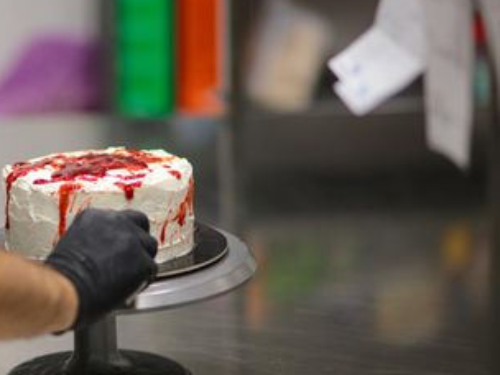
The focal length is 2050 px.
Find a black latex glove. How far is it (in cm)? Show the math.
Pixel: (106, 260)
Edge pixels: (73, 328), (129, 211)
Size in pixels = √((129 - 73)² + (328 - 211)²) = 130 px
True size ≈ 11.0 cm
Depth = focal length × true size / size in pixels = 2050 × 11.0 / 130 = 173.5 cm
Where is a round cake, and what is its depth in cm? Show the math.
Pixel: (102, 189)
Edge pixels: (5, 199), (193, 193)
Size in pixels = √((193 - 5)² + (199 - 193)²) = 188 px
True size ≈ 17.5 cm
Depth = focal length × true size / size in pixels = 2050 × 17.5 / 188 = 190.8 cm
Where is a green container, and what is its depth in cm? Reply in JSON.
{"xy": [145, 32], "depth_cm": 391.6}
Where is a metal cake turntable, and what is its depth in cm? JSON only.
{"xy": [127, 369], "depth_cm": 193.3}
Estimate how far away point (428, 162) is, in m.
3.079
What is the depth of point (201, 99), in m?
3.966
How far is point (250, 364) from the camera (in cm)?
203.3
